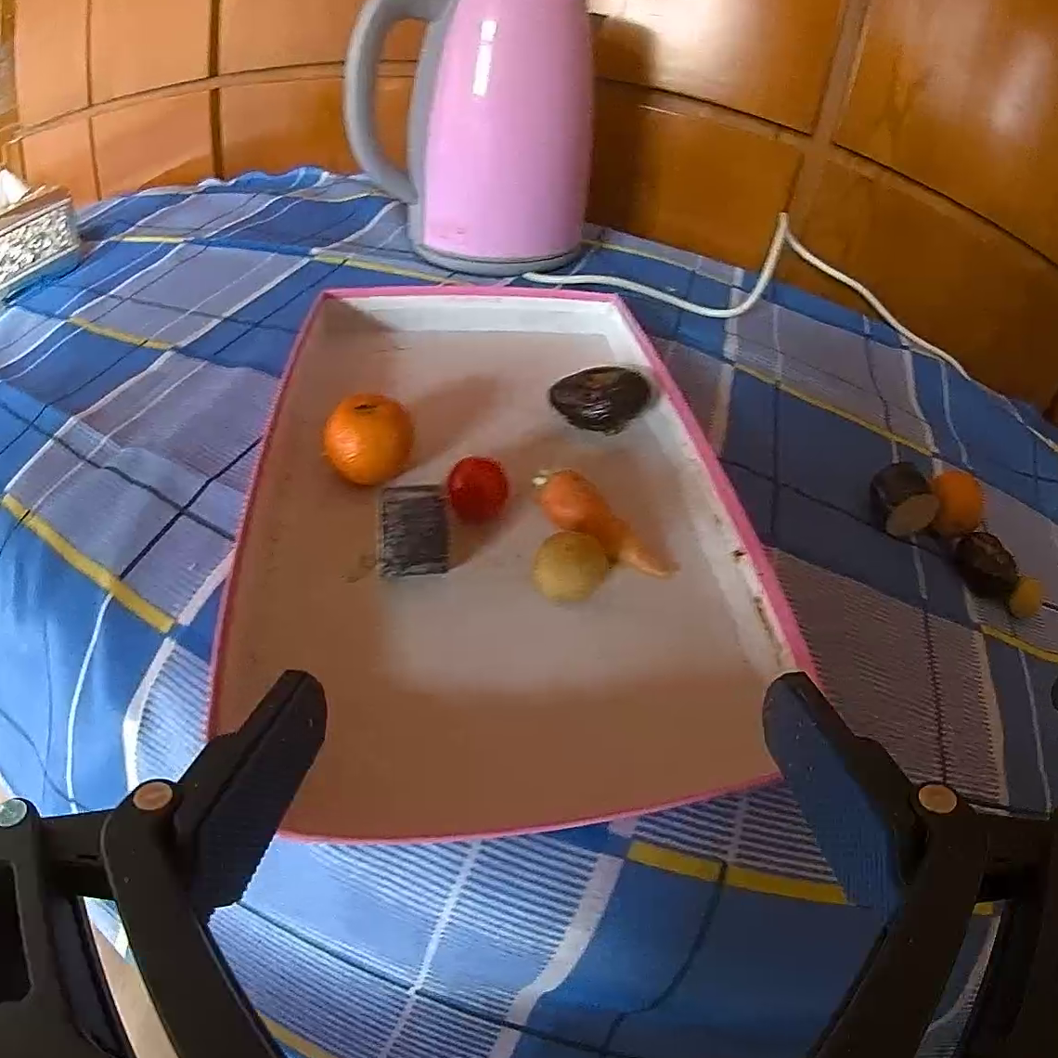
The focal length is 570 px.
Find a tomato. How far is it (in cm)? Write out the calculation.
Position in the image: (478, 487)
Opposite edges: (477, 457), (477, 522)
Apparent size = 522 − 457 = 65 px
True size ≈ 2.6 cm
Distance from the camera = focal length × true size / apparent size = 570 × 2.6 / 65 = 22.8 cm
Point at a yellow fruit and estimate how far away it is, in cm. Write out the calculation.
Position in the image: (571, 562)
Opposite edges: (533, 566), (609, 566)
Apparent size = 609 − 533 = 76 px
True size ≈ 2.8 cm
Distance from the camera = focal length × true size / apparent size = 570 × 2.8 / 76 = 21.0 cm
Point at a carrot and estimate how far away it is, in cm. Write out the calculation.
Position in the image: (571, 499)
Opposite edges: (542, 473), (640, 571)
Apparent size = √((640 − 542)² + (571 − 473)²) = 139 px
True size ≈ 5.6 cm
Distance from the camera = focal length × true size / apparent size = 570 × 5.6 / 139 = 23.0 cm
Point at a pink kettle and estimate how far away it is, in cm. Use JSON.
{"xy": [493, 186], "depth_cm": 36.5}
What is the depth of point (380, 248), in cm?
43.9
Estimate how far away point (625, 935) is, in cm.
13.8
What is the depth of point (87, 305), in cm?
36.1
